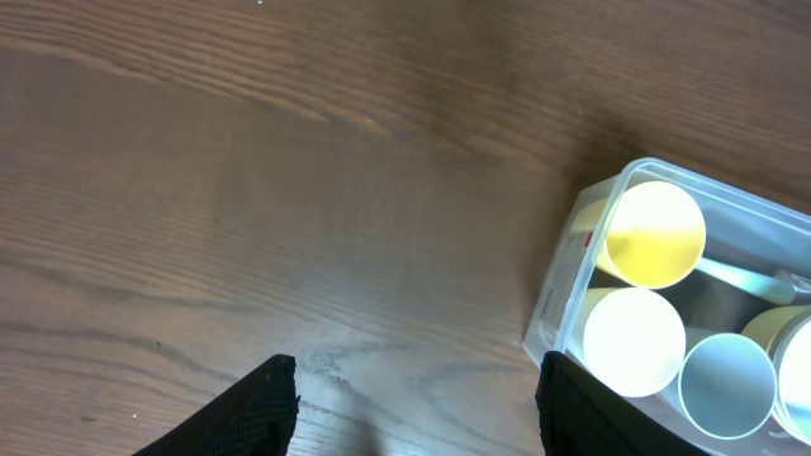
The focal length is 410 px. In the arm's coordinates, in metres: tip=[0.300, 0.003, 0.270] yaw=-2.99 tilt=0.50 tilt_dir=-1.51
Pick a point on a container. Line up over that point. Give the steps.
Container: pixel (758, 232)
Going straight down, the gripper lands at: (390, 277)
Error right in the picture ~ 0.303 m
Error up in the picture ~ 0.044 m
Picture right, in the arm's axes = (cos(yaw), sin(yaw)) = (cos(-2.99), sin(-2.99)) = (-0.989, -0.151)
Picture up, in the arm's axes = (-sin(yaw), cos(yaw)) = (0.151, -0.989)
Move = error right * picture right + error up * picture up = 0.303 * (-0.989, -0.151) + 0.044 * (0.151, -0.989) = (-0.293, -0.089) m
Goal = tip + move = (0.300, 0.003) + (-0.293, -0.089) = (0.007, -0.086) m
Length of the move = sqrt((-0.293)**2 + (-0.089)**2) = 0.306 m
Lined up before moving (within 0.02 m)? 0.306 >= 0.02, so no
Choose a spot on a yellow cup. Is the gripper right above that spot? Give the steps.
Yellow cup: pixel (651, 251)
Going straight down, the gripper lands at: (390, 277)
Error right in the picture ~ 0.206 m
Error up in the picture ~ 0.027 m
Picture right, in the arm's axes = (cos(yaw), sin(yaw)) = (cos(-2.99), sin(-2.99)) = (-0.989, -0.151)
Picture up, in the arm's axes = (-sin(yaw), cos(yaw)) = (0.151, -0.989)
Move = error right * picture right + error up * picture up = 0.206 * (-0.989, -0.151) + 0.027 * (0.151, -0.989) = (-0.200, -0.058) m
Goal = tip + move = (0.300, 0.003) + (-0.200, -0.058) = (0.100, -0.055) m
Length of the move = sqrt((-0.200)**2 + (-0.058)**2) = 0.208 m
Lined up (within 0.02 m)? 0.208 >= 0.02, so no
